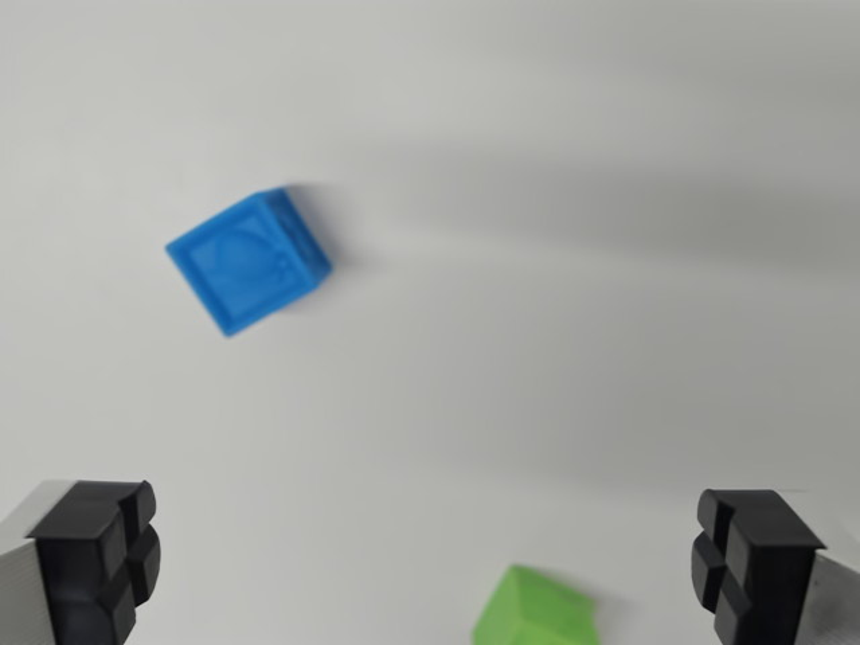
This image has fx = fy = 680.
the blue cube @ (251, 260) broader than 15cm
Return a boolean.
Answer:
False
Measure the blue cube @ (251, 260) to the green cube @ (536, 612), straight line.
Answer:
25.1cm
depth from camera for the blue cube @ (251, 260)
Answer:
33.9cm
